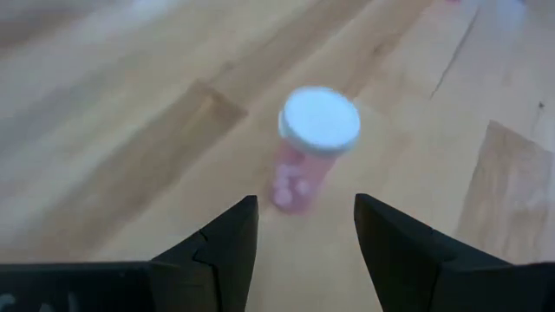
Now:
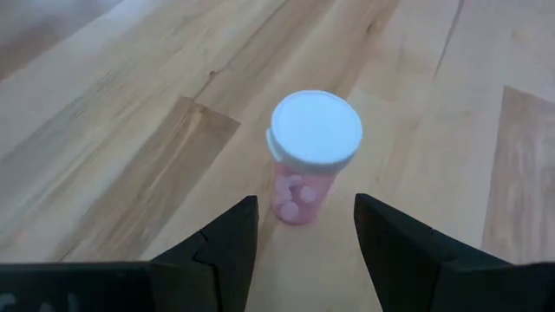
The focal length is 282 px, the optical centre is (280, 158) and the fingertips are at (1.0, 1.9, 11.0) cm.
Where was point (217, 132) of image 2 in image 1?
[225, 117]
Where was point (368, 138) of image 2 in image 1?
[362, 145]
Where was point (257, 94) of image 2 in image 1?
[266, 90]
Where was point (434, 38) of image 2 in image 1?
[434, 68]
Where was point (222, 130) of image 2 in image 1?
[230, 116]
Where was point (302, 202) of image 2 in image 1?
[298, 193]
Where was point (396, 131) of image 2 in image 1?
[388, 143]
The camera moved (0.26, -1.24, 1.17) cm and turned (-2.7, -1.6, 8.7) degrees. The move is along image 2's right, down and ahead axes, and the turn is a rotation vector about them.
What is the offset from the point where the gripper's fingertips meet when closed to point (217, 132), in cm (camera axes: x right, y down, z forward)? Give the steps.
In image 1: (225, 117)
Lens distortion: small
Without the rotation = (225, 117) rotated by (2.7, 1.6, -8.7) degrees = (226, 112)
Shift in y = 112 - 132 = -20 px
Pixels from centre = 112 - 158 = -46 px
Depth = (focal length * move down - pixels from centre * move ahead) / shift = (282 * (-1.24) - (-46) * 1.17) / (-20) = (-349.68 - (-53.82)) / (-20) = -295.86 / (-20) = 14.8 cm
Right of the camera = (x - centre x) * depth / focal length = (217 - 280) * 14.8 / 282 = -3.3 cm
Down from the camera = (y - centre y) * depth / focal length = (132 - 158) * 14.8 / 282 = -1.4 cm
From the fingertips = (right, down, depth) - fingertips = (-3.3, -1.4, 14.8) - (1.0, 1.9, 11.0) = (-4.3, -3.3, 3.8) cm
Would the fingertips close on that exact spot? no
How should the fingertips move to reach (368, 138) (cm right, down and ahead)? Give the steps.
In image 1: (362, 145)
Lens distortion: small
Without the rotation = (362, 145) rotated by (2.7, 1.6, -8.7) degrees = (367, 118)
Shift in y = 118 - 138 = -20 px
Pixels from centre = 118 - 158 = -40 px
Depth = (focal length * move down - pixels from centre * move ahead) / shift = (282 * (-1.24) - (-40) * 1.17) / (-20) = (-349.68 - (-46.8)) / (-20) = -302.88 / (-20) = 15.1 cm
Right of the camera = (x - centre x) * depth / focal length = (368 - 280) * 15.1 / 282 = 4.7 cm
Down from the camera = (y - centre y) * depth / focal length = (138 - 158) * 15.1 / 282 = -1.1 cm
From the fingertips = (right, down, depth) - fingertips = (4.7, -1.1, 15.1) - (1.0, 1.9, 11.0) = (3.7, -3.0, 4.1) cm
Would the fingertips close on that exact spot? no
